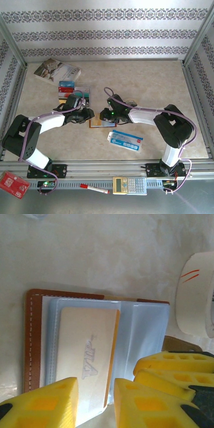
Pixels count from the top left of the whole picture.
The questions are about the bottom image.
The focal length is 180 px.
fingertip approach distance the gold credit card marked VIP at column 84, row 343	33 mm.
